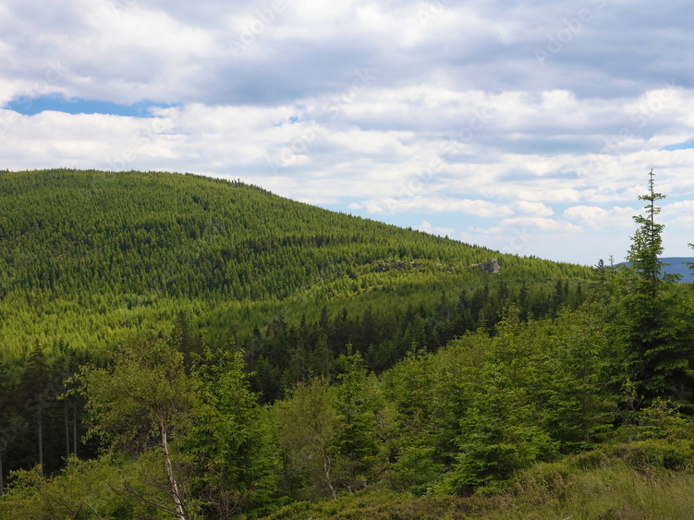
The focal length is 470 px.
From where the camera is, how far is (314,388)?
36970mm

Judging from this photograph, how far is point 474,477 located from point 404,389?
25601 mm

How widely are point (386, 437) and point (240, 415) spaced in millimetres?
12985

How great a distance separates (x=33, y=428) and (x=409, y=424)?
67.7m

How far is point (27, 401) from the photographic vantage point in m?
73.8

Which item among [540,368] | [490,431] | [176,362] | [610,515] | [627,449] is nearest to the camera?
[610,515]

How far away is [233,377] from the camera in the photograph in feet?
114

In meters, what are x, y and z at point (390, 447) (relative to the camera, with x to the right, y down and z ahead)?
(3.51, 14.90, 37.00)

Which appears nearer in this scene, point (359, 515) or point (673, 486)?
point (673, 486)

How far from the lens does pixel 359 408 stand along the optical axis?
124 ft

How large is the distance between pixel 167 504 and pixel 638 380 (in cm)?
2457

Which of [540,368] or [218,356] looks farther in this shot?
[218,356]

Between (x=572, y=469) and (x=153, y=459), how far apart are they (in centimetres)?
1846

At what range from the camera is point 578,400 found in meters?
22.0

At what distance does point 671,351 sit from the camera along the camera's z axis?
2133cm

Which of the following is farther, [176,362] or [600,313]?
[600,313]

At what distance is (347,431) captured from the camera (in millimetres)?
35774

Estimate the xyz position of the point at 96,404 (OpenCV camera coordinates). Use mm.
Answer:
(-10957, 6348, 21311)

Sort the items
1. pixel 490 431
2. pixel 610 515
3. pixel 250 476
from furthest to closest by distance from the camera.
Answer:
pixel 250 476 → pixel 490 431 → pixel 610 515

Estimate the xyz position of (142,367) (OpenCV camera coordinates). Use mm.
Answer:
(-9192, 4862, 21812)

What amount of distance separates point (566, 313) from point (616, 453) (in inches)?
1554

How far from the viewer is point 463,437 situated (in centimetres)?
2372

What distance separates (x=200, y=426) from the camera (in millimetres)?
30343
